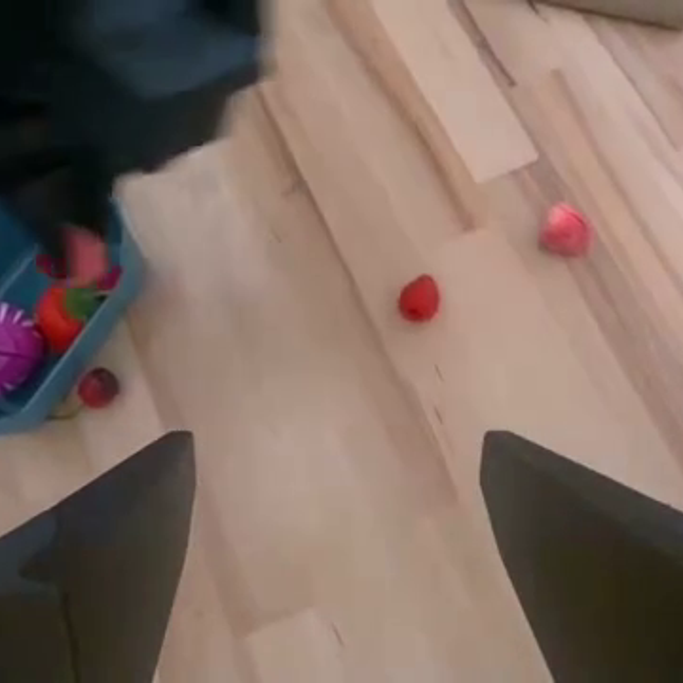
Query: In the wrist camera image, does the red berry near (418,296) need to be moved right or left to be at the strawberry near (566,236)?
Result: right
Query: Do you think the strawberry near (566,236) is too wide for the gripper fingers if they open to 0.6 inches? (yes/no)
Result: yes
